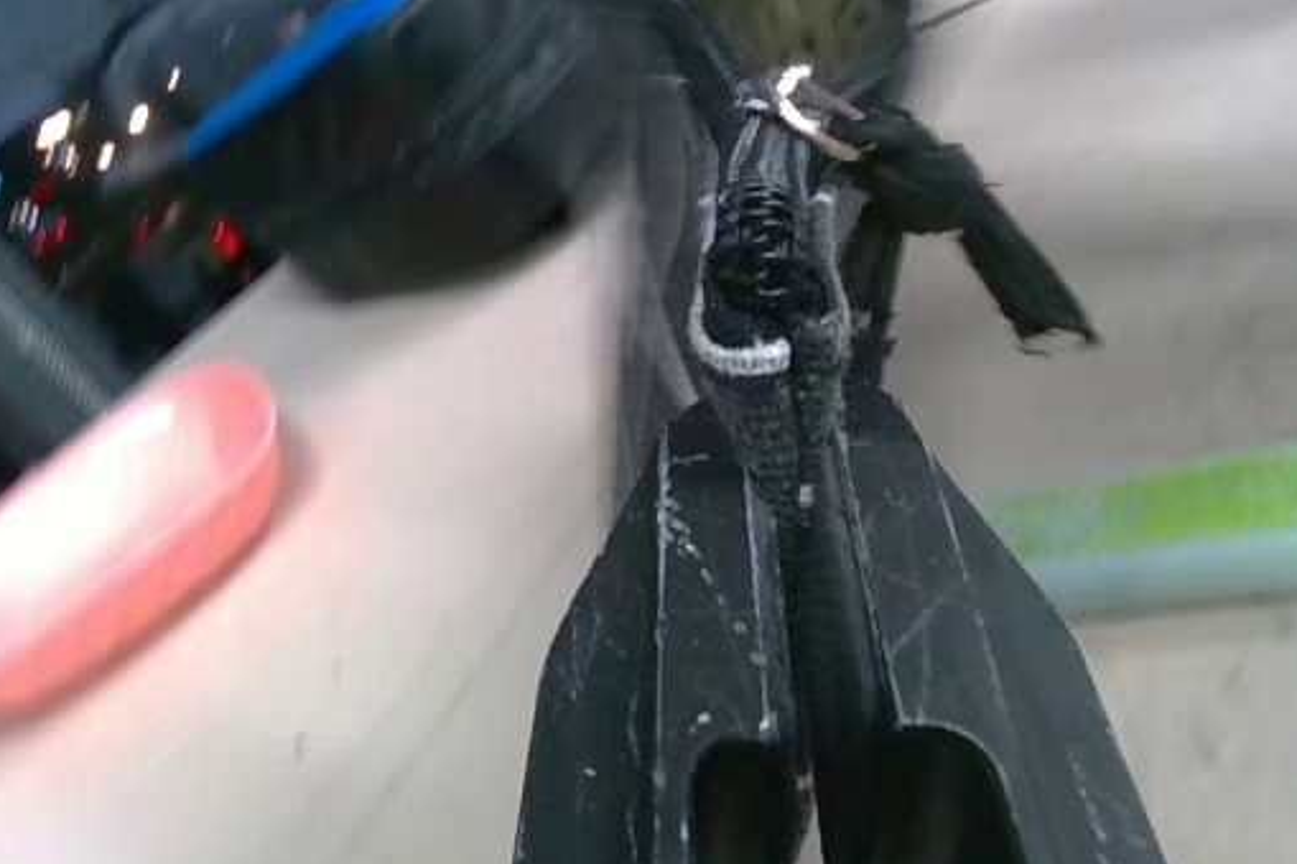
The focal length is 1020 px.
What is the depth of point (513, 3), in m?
0.39
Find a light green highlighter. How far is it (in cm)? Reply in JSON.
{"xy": [1293, 518], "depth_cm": 15.9}
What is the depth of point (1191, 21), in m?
0.33
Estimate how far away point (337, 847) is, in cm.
21.7
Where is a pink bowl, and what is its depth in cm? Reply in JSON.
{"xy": [149, 505], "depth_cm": 38.7}
